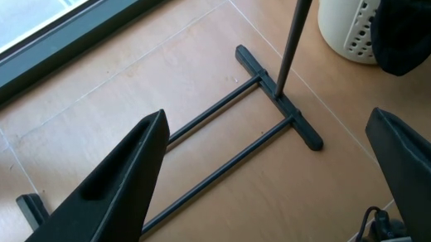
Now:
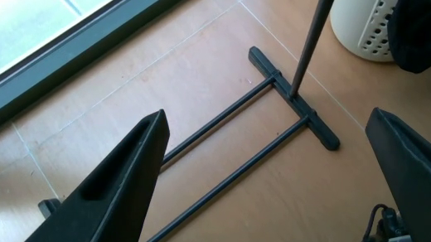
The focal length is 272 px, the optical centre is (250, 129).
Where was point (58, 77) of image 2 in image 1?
[41, 70]
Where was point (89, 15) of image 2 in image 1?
[75, 7]
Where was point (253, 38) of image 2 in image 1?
[240, 37]
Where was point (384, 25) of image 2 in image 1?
[368, 27]
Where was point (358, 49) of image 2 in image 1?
[344, 50]
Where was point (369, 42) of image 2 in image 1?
[354, 44]
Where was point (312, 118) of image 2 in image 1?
[297, 117]
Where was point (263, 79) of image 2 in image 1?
[250, 77]
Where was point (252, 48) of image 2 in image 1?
[239, 46]
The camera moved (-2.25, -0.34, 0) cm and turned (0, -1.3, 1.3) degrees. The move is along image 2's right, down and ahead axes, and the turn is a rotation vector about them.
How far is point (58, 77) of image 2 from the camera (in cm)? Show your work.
In image 1: (41, 70)
Lens distortion: small
With the camera's turn undone = (41, 70) rotated by (0, 1.3, -1.3) degrees = (49, 76)
Parallax in x = 49 - 58 = -9 px, too small to triangulate
Estimated depth ≈ 72.2 cm
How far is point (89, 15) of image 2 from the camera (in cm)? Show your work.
In image 1: (75, 7)
Lens distortion: small
With the camera's turn undone = (75, 7) rotated by (0, 1.3, -1.3) degrees = (81, 13)
Parallax in x = 81 - 89 = -8 px, too small to triangulate
Estimated depth ≈ 75.7 cm
